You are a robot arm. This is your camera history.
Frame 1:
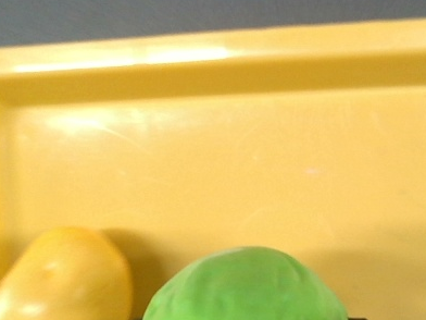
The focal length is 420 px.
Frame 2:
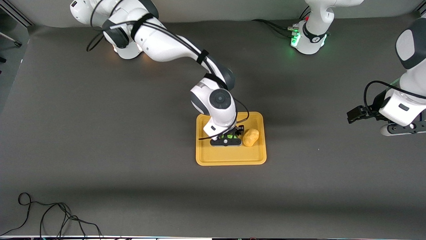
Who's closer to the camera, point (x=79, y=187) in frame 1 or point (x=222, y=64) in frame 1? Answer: Closer: point (x=222, y=64) in frame 1
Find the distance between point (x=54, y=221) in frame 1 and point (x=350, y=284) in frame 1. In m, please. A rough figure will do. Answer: The distance is about 0.17 meters.
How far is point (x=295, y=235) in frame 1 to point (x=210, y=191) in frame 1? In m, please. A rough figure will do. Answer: Just about 0.05 meters.
